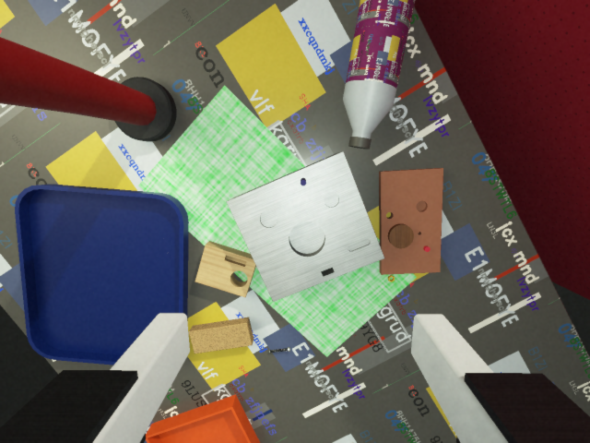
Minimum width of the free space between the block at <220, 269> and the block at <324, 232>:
0.5 centimetres
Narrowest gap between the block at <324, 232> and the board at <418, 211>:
0.6 centimetres
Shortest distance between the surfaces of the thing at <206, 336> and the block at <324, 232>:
7.4 centimetres
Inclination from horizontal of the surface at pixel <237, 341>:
0 degrees
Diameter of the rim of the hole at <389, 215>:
1.1 centimetres
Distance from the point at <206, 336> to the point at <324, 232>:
27.4 centimetres
